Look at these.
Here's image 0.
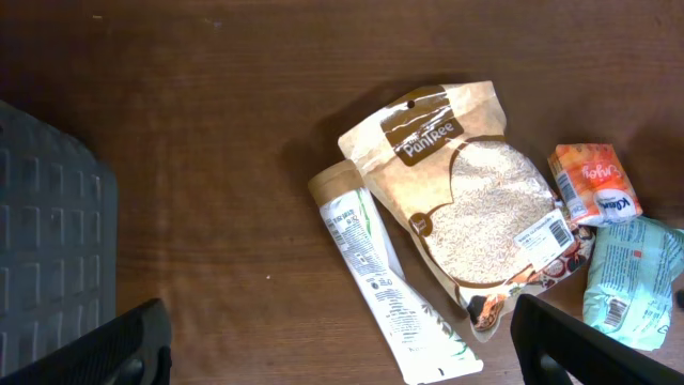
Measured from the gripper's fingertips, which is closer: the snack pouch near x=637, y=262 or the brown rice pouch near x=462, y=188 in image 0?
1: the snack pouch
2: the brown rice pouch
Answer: 2
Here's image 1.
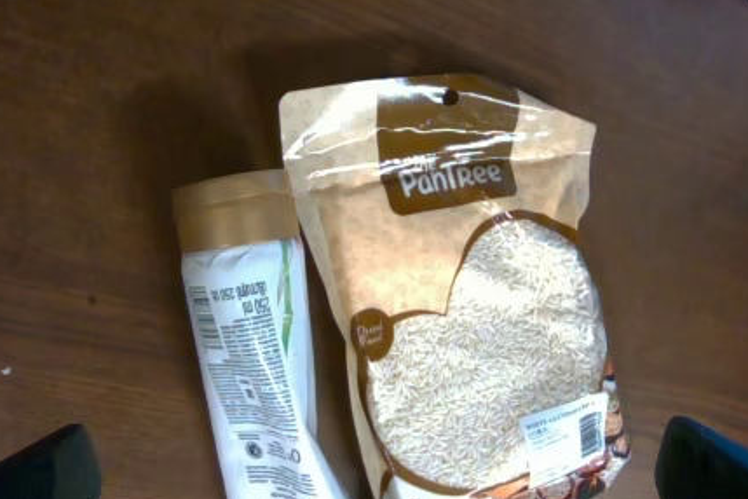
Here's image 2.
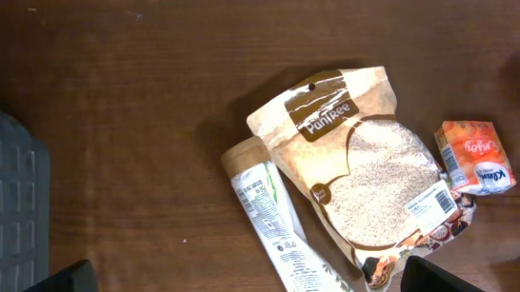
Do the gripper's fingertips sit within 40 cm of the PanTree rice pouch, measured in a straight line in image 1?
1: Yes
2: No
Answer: 1
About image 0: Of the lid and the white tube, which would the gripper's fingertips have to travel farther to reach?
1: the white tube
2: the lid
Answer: 1
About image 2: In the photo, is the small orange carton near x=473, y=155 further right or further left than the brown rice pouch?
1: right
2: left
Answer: 1
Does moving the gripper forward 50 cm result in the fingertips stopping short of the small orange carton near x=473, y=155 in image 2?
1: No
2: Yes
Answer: 1
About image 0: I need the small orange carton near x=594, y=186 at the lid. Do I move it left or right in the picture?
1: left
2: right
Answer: 1
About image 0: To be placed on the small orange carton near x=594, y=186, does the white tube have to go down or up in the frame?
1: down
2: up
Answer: 2
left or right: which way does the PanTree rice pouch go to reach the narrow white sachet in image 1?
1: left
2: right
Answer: 1
